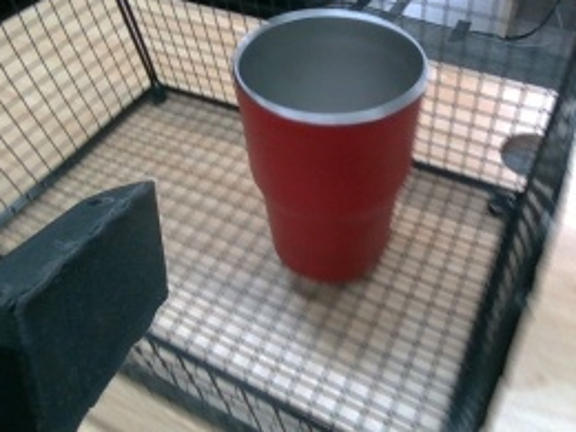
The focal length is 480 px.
Input: Please work out how wide the red cup near x=331, y=65 is. Measure in metres.
Output: About 0.072 m.
Input: Actual length of the red cup near x=331, y=65, please. Measure in metres.
Output: 0.147 m.
